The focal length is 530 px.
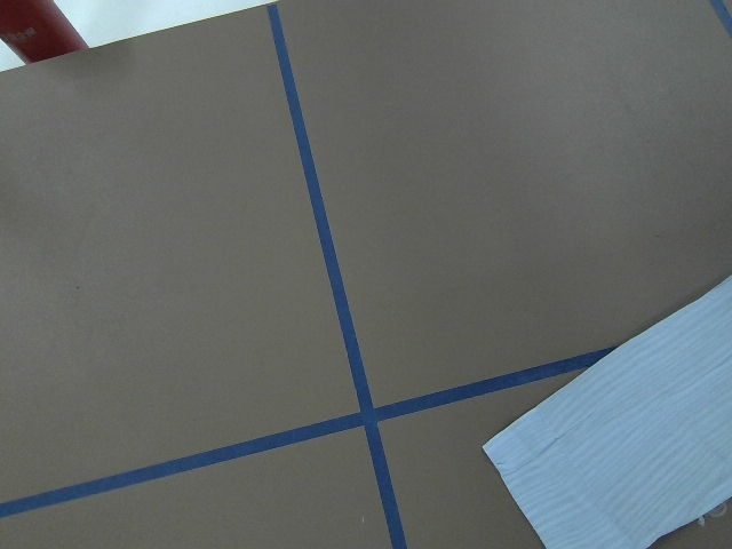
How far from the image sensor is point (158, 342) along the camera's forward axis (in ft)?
1.372

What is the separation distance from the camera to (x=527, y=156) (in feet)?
1.464

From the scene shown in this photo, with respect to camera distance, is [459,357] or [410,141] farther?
[410,141]

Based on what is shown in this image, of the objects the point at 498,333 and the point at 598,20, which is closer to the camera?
the point at 498,333

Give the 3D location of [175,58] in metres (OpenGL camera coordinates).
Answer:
(-0.178, 0.204, -0.495)

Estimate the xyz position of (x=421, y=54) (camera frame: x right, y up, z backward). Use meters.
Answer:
(0.050, 0.202, -0.481)

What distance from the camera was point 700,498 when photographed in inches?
14.32

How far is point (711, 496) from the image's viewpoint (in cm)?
36.4

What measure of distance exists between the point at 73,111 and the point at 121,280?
6.92 inches

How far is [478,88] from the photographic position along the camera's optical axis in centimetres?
46.8

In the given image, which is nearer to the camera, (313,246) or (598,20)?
(313,246)

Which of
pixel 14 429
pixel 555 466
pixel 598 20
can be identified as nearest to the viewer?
pixel 555 466

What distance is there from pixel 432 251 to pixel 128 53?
0.344 meters

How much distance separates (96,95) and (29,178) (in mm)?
97

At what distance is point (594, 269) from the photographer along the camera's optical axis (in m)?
0.415

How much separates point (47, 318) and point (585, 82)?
49.3 centimetres

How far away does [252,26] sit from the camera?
1.643 ft

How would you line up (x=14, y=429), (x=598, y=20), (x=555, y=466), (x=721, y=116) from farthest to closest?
1. (x=598, y=20)
2. (x=721, y=116)
3. (x=14, y=429)
4. (x=555, y=466)

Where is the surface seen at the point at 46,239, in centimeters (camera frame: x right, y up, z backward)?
(-27.1, 3.2, -44.9)

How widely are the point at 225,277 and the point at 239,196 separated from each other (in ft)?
0.236

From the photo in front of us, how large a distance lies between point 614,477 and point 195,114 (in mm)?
447

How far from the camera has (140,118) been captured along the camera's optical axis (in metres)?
0.478

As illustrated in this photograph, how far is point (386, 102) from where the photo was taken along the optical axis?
46.9cm
